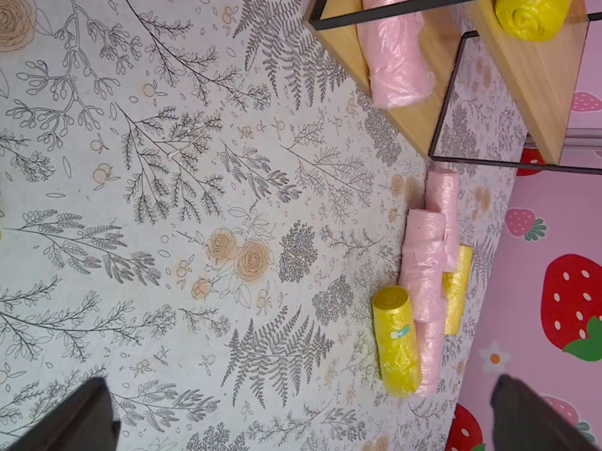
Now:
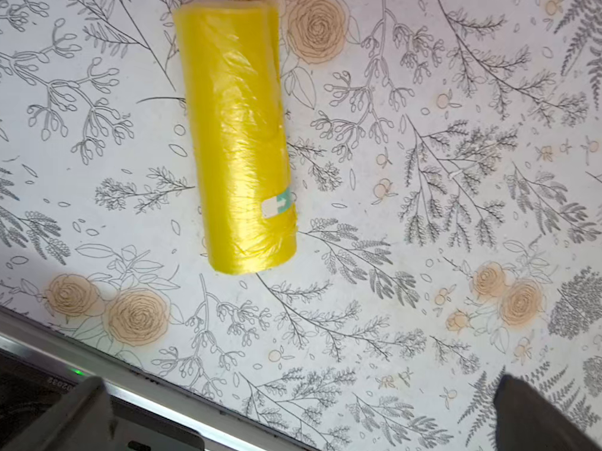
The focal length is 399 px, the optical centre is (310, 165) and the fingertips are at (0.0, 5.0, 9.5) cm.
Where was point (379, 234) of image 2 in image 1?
[107, 218]
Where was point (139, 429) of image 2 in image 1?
out of view
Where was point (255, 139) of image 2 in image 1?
out of view
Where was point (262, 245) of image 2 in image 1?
out of view
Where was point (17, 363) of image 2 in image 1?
out of view
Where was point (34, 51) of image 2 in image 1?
out of view
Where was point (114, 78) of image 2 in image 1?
out of view
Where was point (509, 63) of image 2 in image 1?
[201, 59]
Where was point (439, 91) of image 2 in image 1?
[144, 81]
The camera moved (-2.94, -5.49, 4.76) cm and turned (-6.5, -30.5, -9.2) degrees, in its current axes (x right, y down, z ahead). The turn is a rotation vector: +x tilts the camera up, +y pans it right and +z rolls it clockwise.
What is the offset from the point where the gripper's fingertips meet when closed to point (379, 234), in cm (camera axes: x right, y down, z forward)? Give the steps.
Same point in image 1: (107, 218)
Lens distortion: small
Corrected for the turn = (107, 218) rotated by (6.5, 30.5, 9.2) degrees = (333, 155)
Disparity in y = 155 − 234 = -79 px
Pixels from centre = 155 − 165 = -10 px
Depth = (focal length × move down − pixels from centre × move ahead) ÷ disparity = (399 × (-5.49) − (-10) × 4.76) ÷ (-79) = (-2190.51 − (-47.6)) ÷ (-79) = -2142.91 ÷ (-79) = 27.1 cm
Right of the camera ≈ 4.7 cm
Down from the camera ≈ 4.3 cm
From the fingertips = (right, down, depth) − fingertips = (4.7, 4.3, 27.1) − (0.0, 5.0, 9.5) = (4.7, -0.7, 17.6) cm
Would closing now pinch that exact spot? no
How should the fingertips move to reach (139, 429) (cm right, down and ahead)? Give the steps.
Same point in image 1: out of view, so can't triangulate
Depth ≈ 25.7 cm
Right of the camera ≈ -11.0 cm
Down from the camera ≈ 15.9 cm
From the fingertips = (right, down, depth) − fingertips = (-11.0, 15.9, 25.7) − (0.0, 5.0, 9.5) = (-11.0, 10.9, 16.2) cm
Would closing now pinch that exact spot? no
